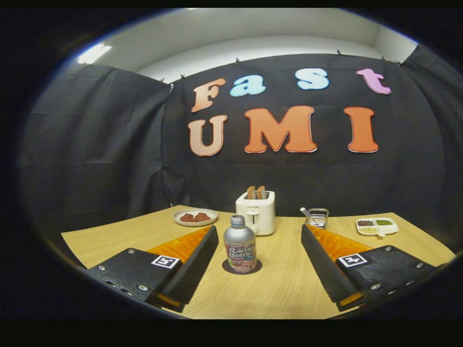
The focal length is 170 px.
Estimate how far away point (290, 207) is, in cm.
78.4
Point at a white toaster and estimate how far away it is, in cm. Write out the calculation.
Pixel: (256, 208)
Edge pixels: (236, 213), (275, 213)
Apparent size = 275 − 236 = 39 px
Real size ≈ 13.0 cm
Distance = focal length × real size ÷ apparent size = 170 × 13.0 ÷ 39 = 56.7 cm
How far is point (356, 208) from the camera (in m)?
0.671
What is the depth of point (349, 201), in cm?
68.2
